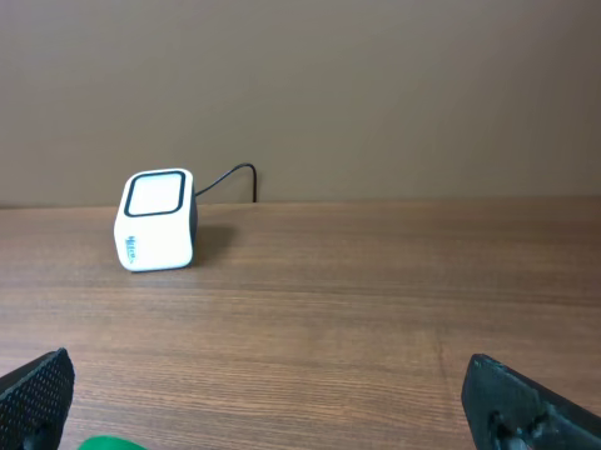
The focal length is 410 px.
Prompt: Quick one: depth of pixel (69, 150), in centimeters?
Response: 62.6

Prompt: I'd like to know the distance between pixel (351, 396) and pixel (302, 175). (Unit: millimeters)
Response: 370

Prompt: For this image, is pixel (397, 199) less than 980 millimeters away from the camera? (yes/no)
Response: Yes.

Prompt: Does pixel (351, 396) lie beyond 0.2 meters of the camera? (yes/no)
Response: Yes.

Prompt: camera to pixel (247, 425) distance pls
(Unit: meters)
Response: 0.285

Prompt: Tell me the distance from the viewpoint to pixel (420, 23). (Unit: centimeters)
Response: 50.5

